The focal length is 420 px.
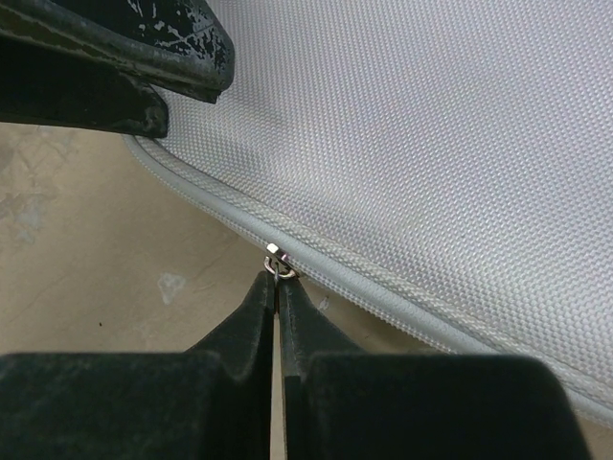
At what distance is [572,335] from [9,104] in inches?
7.18

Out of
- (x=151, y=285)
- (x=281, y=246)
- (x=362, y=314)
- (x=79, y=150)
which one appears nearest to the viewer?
(x=281, y=246)

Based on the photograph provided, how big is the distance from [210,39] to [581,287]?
0.419 feet

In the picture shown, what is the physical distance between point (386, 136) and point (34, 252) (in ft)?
0.74

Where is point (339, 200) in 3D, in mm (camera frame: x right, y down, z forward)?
(10, -9, 127)

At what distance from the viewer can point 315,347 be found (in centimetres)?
8.2

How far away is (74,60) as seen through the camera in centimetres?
12.7

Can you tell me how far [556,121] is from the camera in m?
0.14

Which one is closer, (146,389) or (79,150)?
(146,389)

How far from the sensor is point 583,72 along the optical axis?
0.14m

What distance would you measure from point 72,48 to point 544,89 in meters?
0.14

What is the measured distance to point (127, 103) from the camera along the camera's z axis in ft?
0.45

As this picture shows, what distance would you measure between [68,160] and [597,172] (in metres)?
0.27

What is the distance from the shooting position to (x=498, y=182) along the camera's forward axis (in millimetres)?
134

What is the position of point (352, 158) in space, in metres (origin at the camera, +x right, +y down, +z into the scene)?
(0.014, -0.022, 0.133)

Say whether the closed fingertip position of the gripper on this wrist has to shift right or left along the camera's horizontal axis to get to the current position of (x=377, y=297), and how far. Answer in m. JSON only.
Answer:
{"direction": "right", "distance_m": 0.032}

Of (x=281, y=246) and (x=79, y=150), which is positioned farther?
(x=79, y=150)

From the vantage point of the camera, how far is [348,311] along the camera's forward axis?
20.8 cm

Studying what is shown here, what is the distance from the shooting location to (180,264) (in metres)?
0.23

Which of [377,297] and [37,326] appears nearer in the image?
[377,297]

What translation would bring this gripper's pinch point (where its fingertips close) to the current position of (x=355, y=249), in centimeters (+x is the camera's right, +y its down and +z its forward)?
(2.5, -1.2, -2.5)

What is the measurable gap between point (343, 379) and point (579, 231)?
0.425ft

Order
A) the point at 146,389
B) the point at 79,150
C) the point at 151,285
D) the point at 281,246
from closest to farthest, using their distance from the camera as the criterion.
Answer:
the point at 146,389 < the point at 281,246 < the point at 151,285 < the point at 79,150

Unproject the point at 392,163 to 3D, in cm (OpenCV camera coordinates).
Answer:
(2.7, -2.1, 13.3)

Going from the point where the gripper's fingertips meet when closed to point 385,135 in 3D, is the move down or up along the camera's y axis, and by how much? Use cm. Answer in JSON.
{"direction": "up", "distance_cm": 4.8}

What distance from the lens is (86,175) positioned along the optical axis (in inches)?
9.87

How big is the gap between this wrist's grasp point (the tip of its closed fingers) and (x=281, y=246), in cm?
2.8
